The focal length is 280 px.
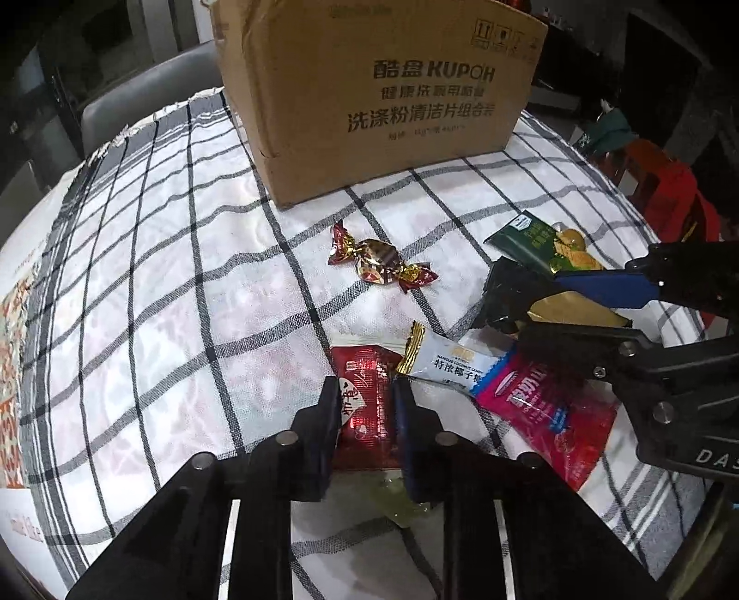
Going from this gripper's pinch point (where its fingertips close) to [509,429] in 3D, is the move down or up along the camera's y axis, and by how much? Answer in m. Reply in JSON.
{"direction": "down", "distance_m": 0.022}

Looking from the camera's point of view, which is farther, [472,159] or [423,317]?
[472,159]

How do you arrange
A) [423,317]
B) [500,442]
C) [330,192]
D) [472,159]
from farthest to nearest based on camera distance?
[472,159]
[330,192]
[423,317]
[500,442]

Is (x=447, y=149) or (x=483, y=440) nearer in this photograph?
(x=483, y=440)

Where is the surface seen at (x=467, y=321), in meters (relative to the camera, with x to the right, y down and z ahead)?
(0.055, 0.004, 0.146)

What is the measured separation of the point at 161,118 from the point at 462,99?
0.488m

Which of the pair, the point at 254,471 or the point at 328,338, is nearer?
the point at 254,471

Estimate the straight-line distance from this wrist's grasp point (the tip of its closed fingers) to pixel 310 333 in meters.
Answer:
0.038

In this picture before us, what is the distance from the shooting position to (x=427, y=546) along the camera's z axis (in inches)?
3.73

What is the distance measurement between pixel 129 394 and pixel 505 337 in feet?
0.720

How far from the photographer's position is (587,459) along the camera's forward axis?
0.089 metres

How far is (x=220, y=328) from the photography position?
0.140 meters

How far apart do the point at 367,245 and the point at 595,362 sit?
0.388ft

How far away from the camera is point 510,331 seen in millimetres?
110

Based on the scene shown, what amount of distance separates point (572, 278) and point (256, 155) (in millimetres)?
195

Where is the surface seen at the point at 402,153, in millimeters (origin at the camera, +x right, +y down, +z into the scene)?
(26, -117, 182)

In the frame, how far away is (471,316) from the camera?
0.483ft

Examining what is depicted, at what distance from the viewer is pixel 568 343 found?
0.083 meters

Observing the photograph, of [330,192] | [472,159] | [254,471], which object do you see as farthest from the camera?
[472,159]

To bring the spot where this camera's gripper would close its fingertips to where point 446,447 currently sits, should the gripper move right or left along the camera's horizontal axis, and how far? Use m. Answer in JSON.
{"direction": "right", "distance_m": 0.024}

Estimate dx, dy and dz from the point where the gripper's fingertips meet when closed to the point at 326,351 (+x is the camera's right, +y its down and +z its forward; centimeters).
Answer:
(-1.9, -1.7, 0.6)

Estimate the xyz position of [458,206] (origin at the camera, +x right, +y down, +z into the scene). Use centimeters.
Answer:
(6.7, -7.8, 18.7)

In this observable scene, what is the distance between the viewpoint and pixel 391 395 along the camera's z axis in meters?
0.112

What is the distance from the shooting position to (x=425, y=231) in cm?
17.4

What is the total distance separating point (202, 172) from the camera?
208 millimetres

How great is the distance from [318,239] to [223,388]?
0.102 m

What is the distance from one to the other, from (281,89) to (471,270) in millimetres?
147
